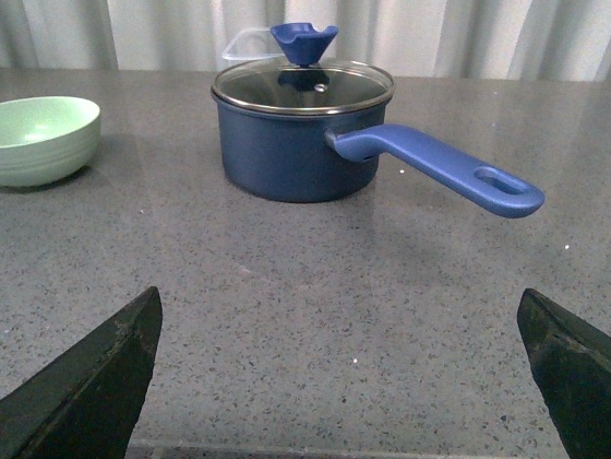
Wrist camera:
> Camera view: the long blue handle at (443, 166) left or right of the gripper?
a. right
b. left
a
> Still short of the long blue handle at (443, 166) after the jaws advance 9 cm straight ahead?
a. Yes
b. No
a
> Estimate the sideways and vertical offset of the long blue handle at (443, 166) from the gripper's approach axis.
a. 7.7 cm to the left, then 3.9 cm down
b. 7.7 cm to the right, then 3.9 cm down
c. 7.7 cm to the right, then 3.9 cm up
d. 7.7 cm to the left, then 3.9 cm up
b
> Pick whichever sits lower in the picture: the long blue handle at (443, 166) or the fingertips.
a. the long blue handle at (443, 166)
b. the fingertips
b
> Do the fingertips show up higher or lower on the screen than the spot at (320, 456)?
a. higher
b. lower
a
